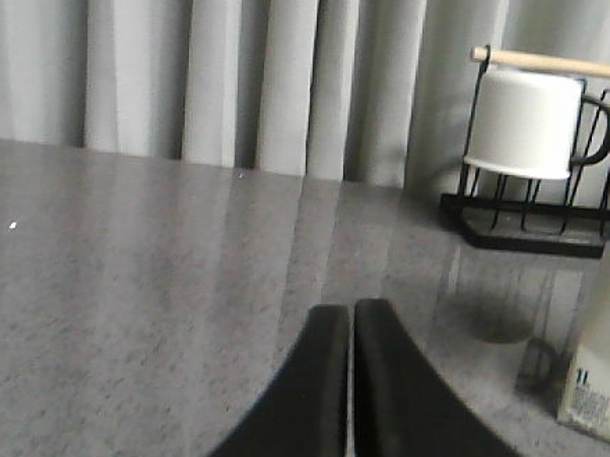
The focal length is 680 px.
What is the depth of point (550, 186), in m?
0.73
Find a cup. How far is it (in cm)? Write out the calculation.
Location: (524, 120)
Edges: (534, 178), (552, 75)
Apparent size = sqrt((552 - 534)^2 + (178 - 75)^2) = 105 px
Physical size: about 9.0 cm
Distance from the camera = focal length * physical size / apparent size = 680 * 9.0 / 105 = 58.3 cm
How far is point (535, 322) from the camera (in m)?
0.49
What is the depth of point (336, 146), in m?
0.80
